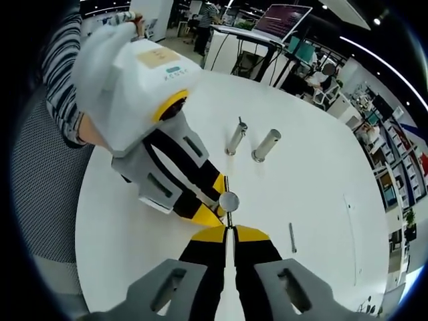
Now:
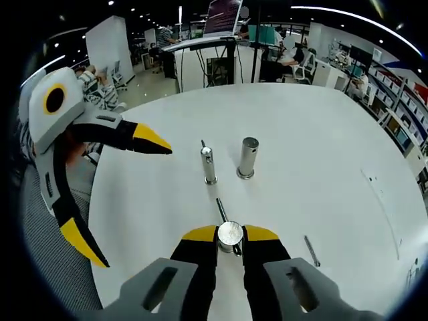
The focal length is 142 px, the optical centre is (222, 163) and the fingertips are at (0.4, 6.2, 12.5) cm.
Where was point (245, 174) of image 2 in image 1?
[258, 157]
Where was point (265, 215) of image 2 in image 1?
[264, 195]
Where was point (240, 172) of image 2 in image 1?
[254, 155]
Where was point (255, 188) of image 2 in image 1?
[262, 172]
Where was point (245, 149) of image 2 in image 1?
[269, 137]
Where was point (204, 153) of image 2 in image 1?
[242, 126]
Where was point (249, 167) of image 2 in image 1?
[264, 154]
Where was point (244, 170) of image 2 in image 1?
[259, 154]
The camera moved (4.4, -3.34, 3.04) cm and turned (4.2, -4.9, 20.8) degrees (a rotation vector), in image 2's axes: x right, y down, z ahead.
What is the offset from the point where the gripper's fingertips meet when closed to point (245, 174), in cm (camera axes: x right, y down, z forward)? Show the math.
In image 1: (258, 157)
Lens distortion: small
With the camera's turn undone = (258, 157) rotated by (-4.2, 4.9, -20.8) degrees = (268, 152)
Shift in x = 268 − 245 = 23 px
Pixels from centre = 268 − 222 = 46 px
Depth = (focal length × move right − pixels from centre × move ahead) / shift = (142 × 4.4 − 46 × 3.04) / 23 = (624.8 − 139.84) / 23 = 484.96 / 23 = 21.1 cm
Right of the camera = (x − centre x) × depth / focal length = (245 − 222) × 21.1 / 142 = 3.4 cm
Down from the camera = (y − centre y) × depth / focal length = (174 − 163) × 21.1 / 142 = 1.6 cm
Offset = (right, down, depth) − fingertips = (3.4, 1.6, 21.1) − (0.4, 6.2, 12.5) = (3.0, -4.6, 8.6) cm
Between the fingers? no
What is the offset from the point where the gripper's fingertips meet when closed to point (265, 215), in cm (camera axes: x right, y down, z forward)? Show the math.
In image 1: (264, 195)
Lens distortion: too large to triangulate
Depth by eye ≈ 17.1 cm
Right of the camera ≈ 5.7 cm
Down from the camera ≈ 6.8 cm
Offset = (right, down, depth) − fingertips = (5.7, 6.8, 17.1) − (0.4, 6.2, 12.5) = (5.3, 0.6, 4.6) cm
Between the fingers? no
